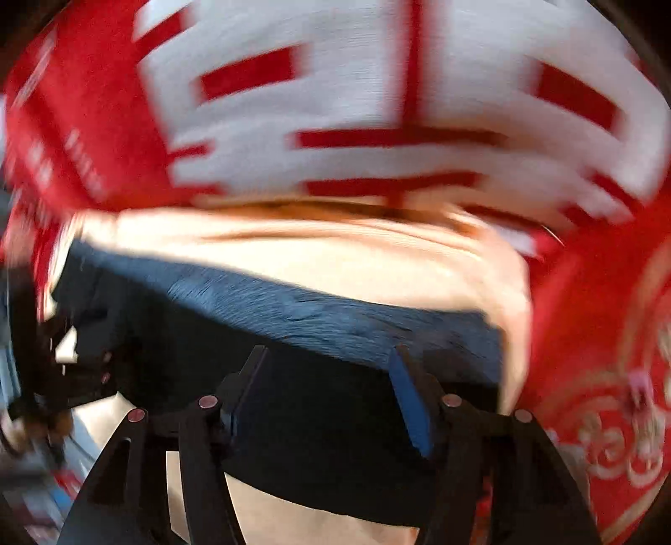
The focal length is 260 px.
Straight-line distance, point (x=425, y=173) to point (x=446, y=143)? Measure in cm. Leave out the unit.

2.6

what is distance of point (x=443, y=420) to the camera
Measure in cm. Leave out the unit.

7.0

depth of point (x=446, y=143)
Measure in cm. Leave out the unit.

10.7

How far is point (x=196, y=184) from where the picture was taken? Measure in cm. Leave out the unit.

18.8

